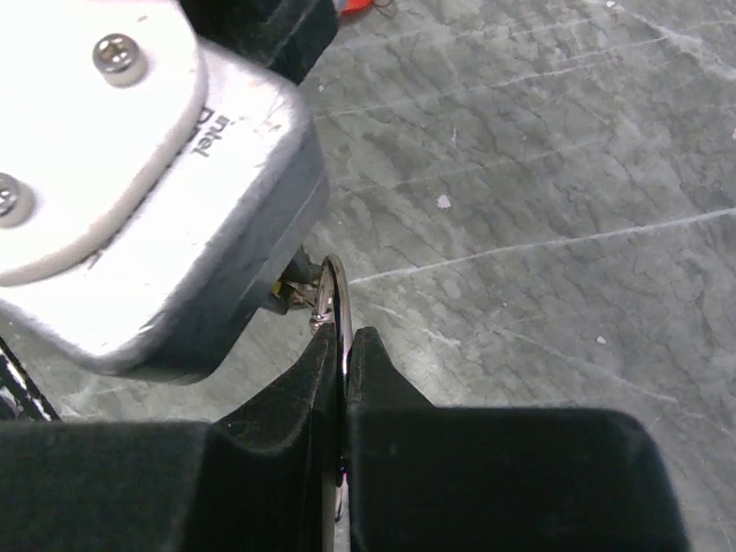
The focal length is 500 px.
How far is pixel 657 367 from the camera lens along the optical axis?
231 millimetres

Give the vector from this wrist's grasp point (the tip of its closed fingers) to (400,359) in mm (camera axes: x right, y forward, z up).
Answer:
(20, 90, -22)

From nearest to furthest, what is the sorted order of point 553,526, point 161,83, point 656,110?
point 553,526 < point 161,83 < point 656,110

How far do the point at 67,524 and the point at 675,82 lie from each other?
0.258m

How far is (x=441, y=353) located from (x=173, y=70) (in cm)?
19.3

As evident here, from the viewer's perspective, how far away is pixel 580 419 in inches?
1.33

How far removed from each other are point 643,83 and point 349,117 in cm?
13.0

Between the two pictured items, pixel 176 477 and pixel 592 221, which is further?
pixel 592 221

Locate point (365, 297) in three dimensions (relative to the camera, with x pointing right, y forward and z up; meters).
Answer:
(-0.001, 0.236, -0.010)

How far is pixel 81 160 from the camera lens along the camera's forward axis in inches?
2.55

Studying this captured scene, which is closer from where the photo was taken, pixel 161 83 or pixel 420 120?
pixel 161 83

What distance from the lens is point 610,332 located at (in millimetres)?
230

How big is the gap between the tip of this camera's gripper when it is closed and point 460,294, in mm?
97

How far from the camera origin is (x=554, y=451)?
0.032 metres

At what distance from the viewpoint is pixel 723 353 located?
228 mm

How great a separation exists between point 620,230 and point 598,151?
0.121 feet

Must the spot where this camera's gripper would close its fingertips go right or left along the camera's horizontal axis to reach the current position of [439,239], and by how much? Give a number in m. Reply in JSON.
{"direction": "right", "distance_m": 0.038}

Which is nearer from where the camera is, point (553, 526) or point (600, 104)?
point (553, 526)

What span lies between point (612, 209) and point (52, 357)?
280 mm

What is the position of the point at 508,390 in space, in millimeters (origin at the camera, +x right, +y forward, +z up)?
(67, 237, -54)

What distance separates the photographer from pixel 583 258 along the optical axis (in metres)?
0.227

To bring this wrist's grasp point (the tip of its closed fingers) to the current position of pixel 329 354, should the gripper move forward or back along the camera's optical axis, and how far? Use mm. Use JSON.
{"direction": "back", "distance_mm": 34}

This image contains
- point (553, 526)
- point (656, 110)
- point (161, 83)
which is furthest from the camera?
point (656, 110)

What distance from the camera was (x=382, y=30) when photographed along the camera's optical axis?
219 millimetres

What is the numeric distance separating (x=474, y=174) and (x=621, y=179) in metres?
0.065

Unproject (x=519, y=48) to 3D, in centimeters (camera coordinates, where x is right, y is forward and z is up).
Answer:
(6.6, 21.6, 9.9)

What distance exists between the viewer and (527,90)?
0.219 m
